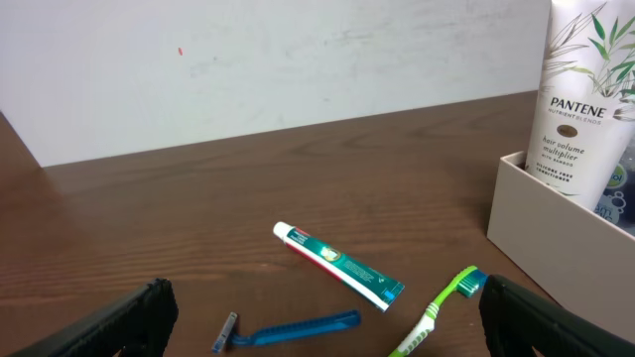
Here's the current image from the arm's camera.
| the point at 431,242 observed depth (cm) | 32.4 |
| measured depth of the point at 328,301 (cm) | 28.4 |
| depth to the point at 540,301 (cm) | 7.4 |
| farther from viewpoint the point at 143,197 vs the point at 211,126 | point at 211,126 |
| distance to the point at 193,86 minus distance to the point at 50,327 (cm) | 26.3 |
